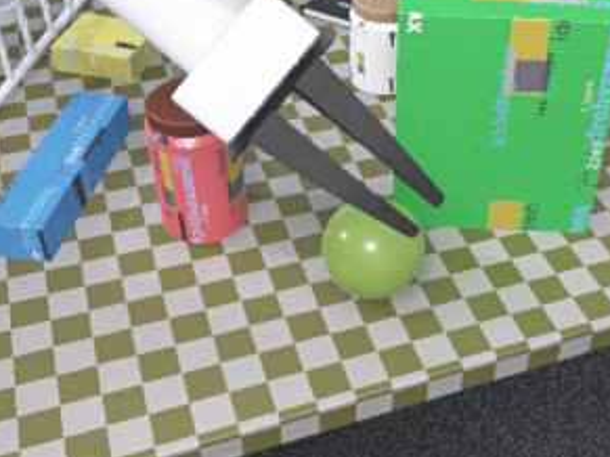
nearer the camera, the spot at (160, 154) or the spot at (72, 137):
The spot at (160, 154)
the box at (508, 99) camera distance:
0.67 m
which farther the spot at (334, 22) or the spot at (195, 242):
The spot at (334, 22)
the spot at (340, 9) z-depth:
1.04 m
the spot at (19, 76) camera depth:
0.95 m
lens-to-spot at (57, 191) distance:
0.77 m
